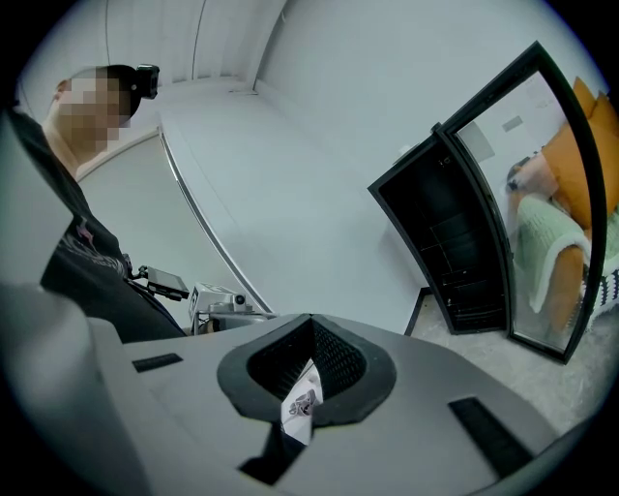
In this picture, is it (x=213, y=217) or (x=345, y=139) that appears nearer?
(x=213, y=217)

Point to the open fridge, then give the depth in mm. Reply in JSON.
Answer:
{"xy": [441, 241], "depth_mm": 703}

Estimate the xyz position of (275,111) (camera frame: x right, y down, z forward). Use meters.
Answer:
(-0.343, -1.293, 1.131)

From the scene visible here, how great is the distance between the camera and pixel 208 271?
0.727 metres

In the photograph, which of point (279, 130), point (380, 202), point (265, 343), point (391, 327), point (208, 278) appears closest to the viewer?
point (265, 343)

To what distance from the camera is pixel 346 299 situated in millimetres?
785

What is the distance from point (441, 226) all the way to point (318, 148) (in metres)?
1.097

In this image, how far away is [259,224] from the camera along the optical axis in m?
0.715

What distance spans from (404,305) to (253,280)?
1.077m

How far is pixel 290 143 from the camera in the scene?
1027 mm

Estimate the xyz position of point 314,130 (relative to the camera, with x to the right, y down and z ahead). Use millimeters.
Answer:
(42, -1012, 1118)

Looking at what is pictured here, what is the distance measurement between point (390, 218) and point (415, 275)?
0.836 m

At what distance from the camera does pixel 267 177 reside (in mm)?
826

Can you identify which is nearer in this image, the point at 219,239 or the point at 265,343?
the point at 265,343

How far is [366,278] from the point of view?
887 millimetres

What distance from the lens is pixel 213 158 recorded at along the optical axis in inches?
28.06

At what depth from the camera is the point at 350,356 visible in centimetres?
6.2

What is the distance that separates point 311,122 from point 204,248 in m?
1.321
